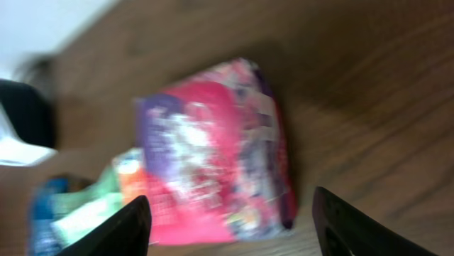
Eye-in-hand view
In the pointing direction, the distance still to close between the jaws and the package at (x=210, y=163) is 69 millimetres.
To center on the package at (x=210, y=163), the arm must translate left.
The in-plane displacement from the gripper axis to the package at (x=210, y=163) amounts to 11 millimetres left and 22 millimetres down.
